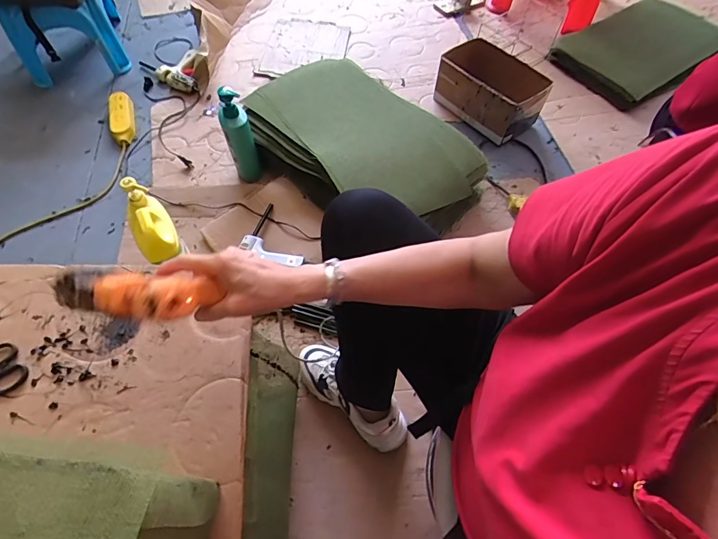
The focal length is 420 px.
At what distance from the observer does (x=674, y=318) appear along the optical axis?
0.225 m

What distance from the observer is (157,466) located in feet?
1.570

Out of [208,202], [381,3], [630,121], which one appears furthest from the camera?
[381,3]

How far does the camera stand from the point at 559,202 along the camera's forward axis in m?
0.334

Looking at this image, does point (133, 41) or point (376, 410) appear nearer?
point (376, 410)

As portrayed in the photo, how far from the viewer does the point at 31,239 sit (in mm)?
1010

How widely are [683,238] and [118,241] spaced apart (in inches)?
44.00

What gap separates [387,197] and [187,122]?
918 millimetres

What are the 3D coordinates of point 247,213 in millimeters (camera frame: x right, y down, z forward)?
(-279, -141, 1038)

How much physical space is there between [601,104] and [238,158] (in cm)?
113.9

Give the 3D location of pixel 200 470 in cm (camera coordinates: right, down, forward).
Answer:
(-18.2, 23.2, 47.8)

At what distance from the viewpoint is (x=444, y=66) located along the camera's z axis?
1188 mm

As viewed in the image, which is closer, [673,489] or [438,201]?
[673,489]

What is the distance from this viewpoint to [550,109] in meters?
1.282

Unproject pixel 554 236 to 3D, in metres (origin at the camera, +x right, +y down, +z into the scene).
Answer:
(0.147, -0.025, 0.313)

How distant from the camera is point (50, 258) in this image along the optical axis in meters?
1.000

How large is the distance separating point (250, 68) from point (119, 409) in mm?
1178

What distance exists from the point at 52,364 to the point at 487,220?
3.102 ft

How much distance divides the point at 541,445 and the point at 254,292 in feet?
0.950

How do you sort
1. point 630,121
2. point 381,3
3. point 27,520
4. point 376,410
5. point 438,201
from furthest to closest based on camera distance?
point 381,3 → point 630,121 → point 438,201 → point 376,410 → point 27,520

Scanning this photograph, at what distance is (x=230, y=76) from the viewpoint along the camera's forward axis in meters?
1.347

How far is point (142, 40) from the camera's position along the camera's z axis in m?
1.404
